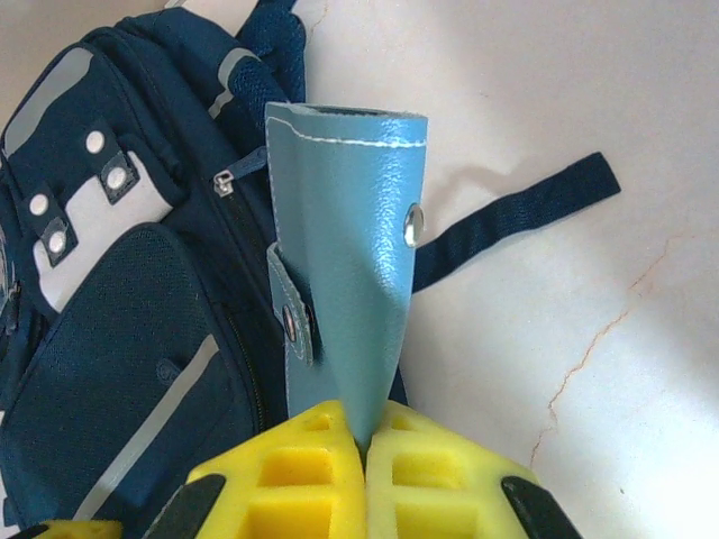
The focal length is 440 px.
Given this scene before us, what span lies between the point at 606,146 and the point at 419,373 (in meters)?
0.163

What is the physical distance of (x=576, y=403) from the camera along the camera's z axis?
0.229 m

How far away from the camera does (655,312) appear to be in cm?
21.7

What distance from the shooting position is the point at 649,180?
0.223m

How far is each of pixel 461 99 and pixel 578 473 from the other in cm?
22.1

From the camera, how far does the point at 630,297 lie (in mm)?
222

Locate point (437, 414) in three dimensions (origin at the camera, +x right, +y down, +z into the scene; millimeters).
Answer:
(47, 86, 260)

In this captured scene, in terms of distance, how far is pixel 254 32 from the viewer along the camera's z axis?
31.3 centimetres

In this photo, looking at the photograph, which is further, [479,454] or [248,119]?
[248,119]

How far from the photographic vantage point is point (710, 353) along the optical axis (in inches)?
8.11

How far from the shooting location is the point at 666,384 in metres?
0.212

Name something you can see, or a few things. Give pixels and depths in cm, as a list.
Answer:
- blue wallet (344, 248): 6.8 cm
- black strap (516, 212): 24.8 cm

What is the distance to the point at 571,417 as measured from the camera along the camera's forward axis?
9.04 inches

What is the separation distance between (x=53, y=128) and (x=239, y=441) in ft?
0.866

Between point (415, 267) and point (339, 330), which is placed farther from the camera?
point (415, 267)

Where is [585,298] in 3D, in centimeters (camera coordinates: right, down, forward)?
(12.0, 1.5, 23.1)

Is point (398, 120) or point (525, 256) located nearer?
point (398, 120)

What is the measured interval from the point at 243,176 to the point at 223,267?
54mm
